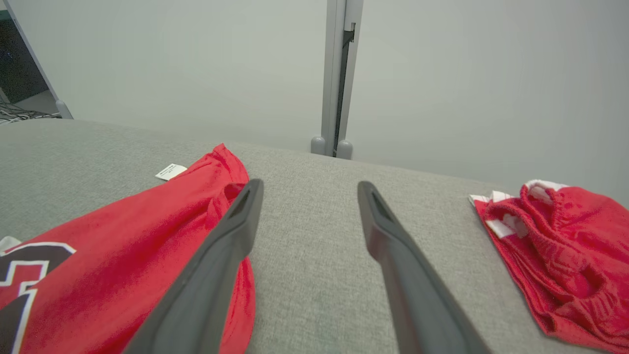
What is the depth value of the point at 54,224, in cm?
about 20.7cm
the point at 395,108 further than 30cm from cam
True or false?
true
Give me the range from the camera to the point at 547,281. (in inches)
about 6.4in
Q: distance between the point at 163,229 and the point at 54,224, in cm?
about 11.5cm
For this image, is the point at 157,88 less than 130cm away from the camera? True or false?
true
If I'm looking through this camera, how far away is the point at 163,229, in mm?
about 192mm
